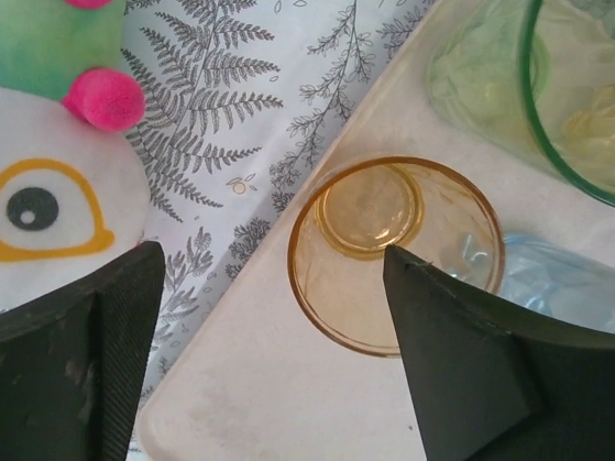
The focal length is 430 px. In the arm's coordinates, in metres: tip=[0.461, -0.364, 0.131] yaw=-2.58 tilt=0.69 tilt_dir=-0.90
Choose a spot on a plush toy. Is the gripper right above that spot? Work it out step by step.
Plush toy: pixel (20, 153)
Spot straight below the gripper: (292, 193)
Offset right in the image ≈ -0.117 m
Offset up in the image ≈ 0.031 m
Image right, in the arm's axes = (cos(yaw), sin(yaw)) = (cos(-2.58), sin(-2.58)) = (-0.846, -0.533)
Image up, in the arm's axes = (-sin(yaw), cos(yaw)) = (0.533, -0.846)
Move = offset right × image right + offset up × image up = -0.117 × (-0.846, -0.533) + 0.031 × (0.533, -0.846) = (0.116, 0.036) m
Target = tip + move = (0.461, -0.364) + (0.116, 0.036) = (0.577, -0.328) m
Length of the move = √(0.116² + 0.036²) = 0.121 m
Lined up (within 0.02 m)? 0.121 ≥ 0.02, so no
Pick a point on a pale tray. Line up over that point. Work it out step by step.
Pale tray: pixel (251, 384)
Spot straight below the gripper: (292, 193)
Offset right in the image ≈ -0.028 m
Offset up in the image ≈ -0.133 m
Image right, in the arm's axes = (cos(yaw), sin(yaw)) = (cos(-2.58), sin(-2.58)) = (-0.846, -0.533)
Image up, in the arm's axes = (-sin(yaw), cos(yaw)) = (0.533, -0.846)
Move = offset right × image right + offset up × image up = -0.028 × (-0.846, -0.533) + (-0.133) × (0.533, -0.846) = (-0.047, 0.127) m
Target = tip + move = (0.461, -0.364) + (-0.047, 0.127) = (0.414, -0.237) m
Length of the move = √((-0.047)² + 0.127²) = 0.135 m
Lined up already (within 0.02 m)? 0.135 ≥ 0.02, so no
